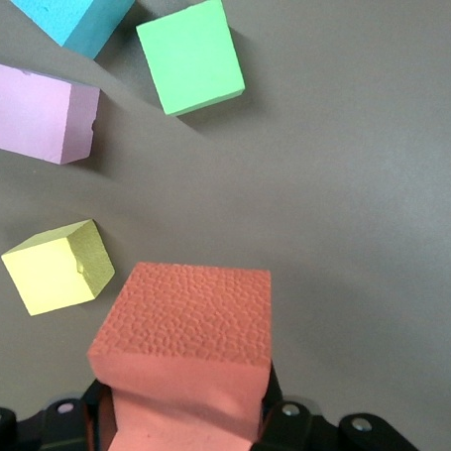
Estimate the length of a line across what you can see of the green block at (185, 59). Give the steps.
Actual size ≈ 6.0 cm
Endpoints: (150, 72), (233, 44)
Size in pixels = √((233 - 150)² + (72 - 44)²) = 88 px
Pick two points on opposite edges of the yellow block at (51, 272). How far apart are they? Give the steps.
Actual size ≈ 8.4 cm
Endpoints: (16, 287), (106, 250)
Size in pixels = √((106 - 16)² + (287 - 250)²) = 97 px
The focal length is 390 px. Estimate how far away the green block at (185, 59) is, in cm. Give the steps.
Depth = focal length × actual size / size in pixels = 390 × 6.0 / 88 = 26.6 cm
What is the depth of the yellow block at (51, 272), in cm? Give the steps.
Depth = focal length × actual size / size in pixels = 390 × 8.4 / 97 = 33.8 cm
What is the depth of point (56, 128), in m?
0.28
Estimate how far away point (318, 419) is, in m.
0.12
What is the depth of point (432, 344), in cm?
38.5
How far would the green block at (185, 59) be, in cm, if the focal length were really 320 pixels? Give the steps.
Depth = focal length × actual size / size in pixels = 320 × 6.0 / 88 = 21.8 cm
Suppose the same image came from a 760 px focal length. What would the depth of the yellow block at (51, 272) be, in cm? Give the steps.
Depth = focal length × actual size / size in pixels = 760 × 8.4 / 97 = 65.8 cm
